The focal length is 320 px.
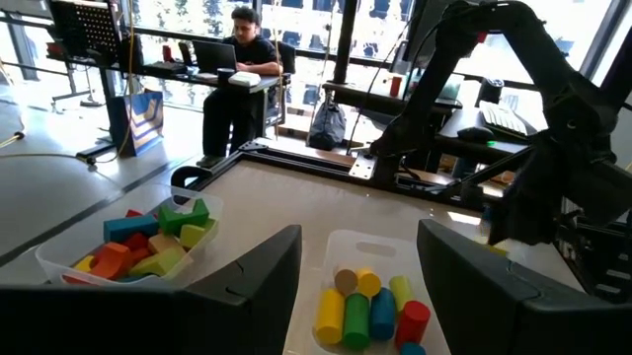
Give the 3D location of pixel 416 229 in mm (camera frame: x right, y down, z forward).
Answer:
(191, 94, 627)

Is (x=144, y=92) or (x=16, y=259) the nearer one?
(x=16, y=259)

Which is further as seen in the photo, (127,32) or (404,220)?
(127,32)

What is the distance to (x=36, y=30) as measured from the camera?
3.43 m

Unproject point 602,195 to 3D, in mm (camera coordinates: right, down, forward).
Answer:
(364, 19, 405)

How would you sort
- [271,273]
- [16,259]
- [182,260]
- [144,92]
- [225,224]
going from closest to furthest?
1. [271,273]
2. [182,260]
3. [225,224]
4. [16,259]
5. [144,92]

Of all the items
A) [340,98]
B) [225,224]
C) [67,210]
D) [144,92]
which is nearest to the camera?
[225,224]

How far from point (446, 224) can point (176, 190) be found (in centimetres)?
51.8

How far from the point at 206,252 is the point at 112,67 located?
2.25 m

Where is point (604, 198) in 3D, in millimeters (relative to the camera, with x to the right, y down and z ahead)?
(365, 22, 404)

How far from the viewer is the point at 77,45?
7.095 feet

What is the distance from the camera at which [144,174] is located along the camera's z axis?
252.4 centimetres

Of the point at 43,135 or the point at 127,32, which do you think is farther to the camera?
the point at 43,135

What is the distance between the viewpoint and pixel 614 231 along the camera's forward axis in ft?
2.19

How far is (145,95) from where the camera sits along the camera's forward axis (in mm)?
2810

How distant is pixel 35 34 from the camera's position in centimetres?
344.2

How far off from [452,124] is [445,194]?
1.485ft

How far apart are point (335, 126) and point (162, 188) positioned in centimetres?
269.1

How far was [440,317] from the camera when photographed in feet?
0.29

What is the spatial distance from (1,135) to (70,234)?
344.9 cm

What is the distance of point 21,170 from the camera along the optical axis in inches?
92.47

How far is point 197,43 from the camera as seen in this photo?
2.25m

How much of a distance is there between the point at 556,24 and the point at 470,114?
2510mm
